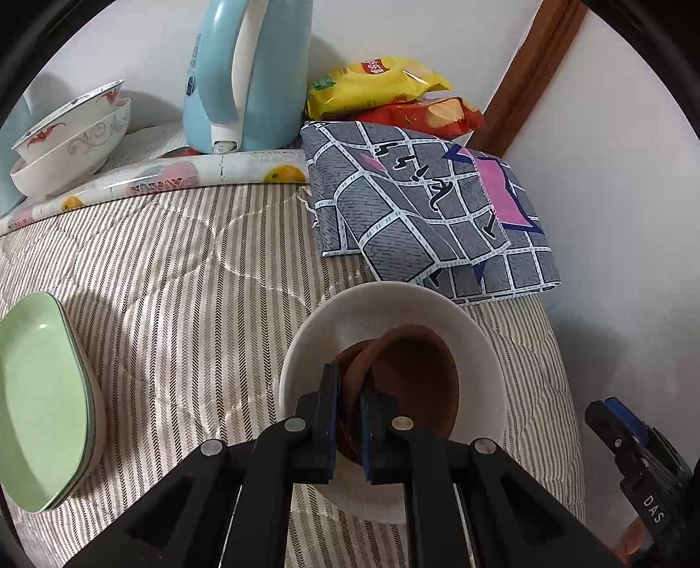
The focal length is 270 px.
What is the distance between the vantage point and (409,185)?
0.21 m

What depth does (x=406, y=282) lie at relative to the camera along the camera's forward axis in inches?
5.61

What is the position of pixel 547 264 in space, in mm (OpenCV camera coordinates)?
(222, -44, 234)

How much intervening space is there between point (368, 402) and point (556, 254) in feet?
1.42

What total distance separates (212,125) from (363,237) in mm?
193

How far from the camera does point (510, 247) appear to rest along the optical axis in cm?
24.3

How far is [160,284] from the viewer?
16.7cm

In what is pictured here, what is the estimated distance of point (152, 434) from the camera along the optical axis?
0.393 ft

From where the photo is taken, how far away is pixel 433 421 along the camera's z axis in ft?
0.40

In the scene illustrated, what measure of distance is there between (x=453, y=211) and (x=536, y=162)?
0.30 meters

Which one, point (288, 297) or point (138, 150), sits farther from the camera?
point (138, 150)

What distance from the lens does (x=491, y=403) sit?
129 millimetres

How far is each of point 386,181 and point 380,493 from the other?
0.662ft

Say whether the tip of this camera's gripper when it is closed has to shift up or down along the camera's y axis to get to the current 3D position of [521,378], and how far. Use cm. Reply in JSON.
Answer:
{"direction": "down", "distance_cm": 3.6}

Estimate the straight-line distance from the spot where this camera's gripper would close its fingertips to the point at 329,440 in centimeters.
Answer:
6.0

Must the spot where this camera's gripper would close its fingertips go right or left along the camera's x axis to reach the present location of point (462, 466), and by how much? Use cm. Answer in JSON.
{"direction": "right", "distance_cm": 3.3}

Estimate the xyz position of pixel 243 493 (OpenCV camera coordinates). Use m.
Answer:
(-0.023, 0.043, 0.046)

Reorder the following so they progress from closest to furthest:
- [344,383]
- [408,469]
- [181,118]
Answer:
[408,469], [344,383], [181,118]

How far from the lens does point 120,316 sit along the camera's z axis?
0.15m

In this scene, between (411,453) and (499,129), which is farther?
(499,129)

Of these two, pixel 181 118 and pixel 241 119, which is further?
pixel 181 118

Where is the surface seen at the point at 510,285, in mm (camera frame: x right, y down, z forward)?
(169, -19, 238)

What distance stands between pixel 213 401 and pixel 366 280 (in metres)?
0.14

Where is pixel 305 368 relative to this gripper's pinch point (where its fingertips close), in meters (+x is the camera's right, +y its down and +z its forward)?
(-0.018, -0.006, -0.016)

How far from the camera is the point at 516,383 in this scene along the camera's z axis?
0.20 m

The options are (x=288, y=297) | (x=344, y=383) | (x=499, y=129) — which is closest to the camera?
(x=344, y=383)

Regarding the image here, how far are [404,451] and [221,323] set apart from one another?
143 millimetres
